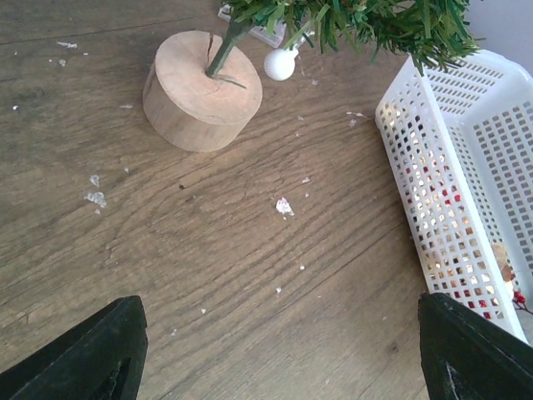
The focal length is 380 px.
**Question:** I'm about to grab the white bulb. How wide is it?
**Answer:** 0.6in

**Question:** How far back from the lens is the white bulb?
A) 7.2in
B) 2.1in
C) 3.9in
**Answer:** A) 7.2in

